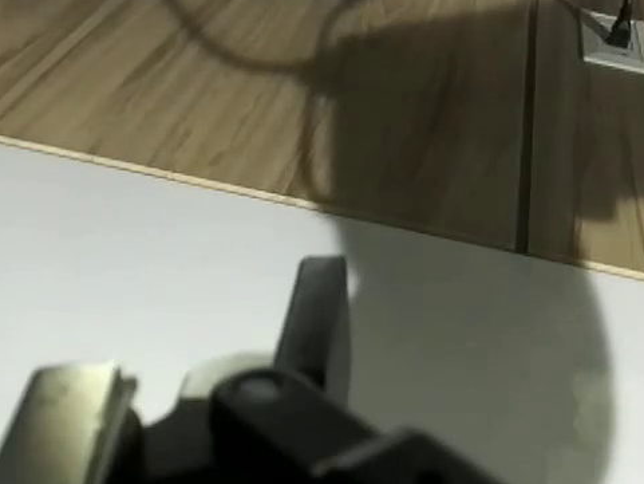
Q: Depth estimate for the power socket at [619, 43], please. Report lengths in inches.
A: 41.2 inches
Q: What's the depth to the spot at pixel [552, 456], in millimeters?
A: 586 millimeters
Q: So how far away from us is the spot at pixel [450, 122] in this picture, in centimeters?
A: 87.9 centimeters
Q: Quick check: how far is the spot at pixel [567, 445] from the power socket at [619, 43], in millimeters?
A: 594 millimeters
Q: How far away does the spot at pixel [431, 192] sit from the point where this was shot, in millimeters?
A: 786 millimeters
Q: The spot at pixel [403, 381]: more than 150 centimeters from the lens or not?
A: No
